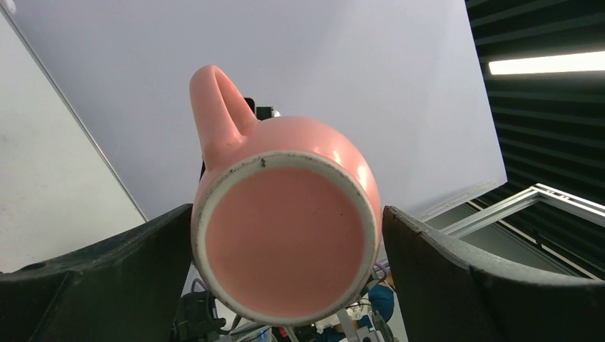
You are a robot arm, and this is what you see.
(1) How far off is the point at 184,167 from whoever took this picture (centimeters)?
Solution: It's about 74.9 cm away.
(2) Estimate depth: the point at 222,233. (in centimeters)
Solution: It's 9.5 cm away.
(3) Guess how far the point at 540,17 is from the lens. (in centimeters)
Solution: The camera is 177.7 cm from the point at 540,17.
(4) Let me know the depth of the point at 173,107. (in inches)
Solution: It's 27.9 in away.
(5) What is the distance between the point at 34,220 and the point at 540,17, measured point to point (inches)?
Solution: roughly 95.8 in
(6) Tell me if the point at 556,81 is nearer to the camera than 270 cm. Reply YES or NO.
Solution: YES
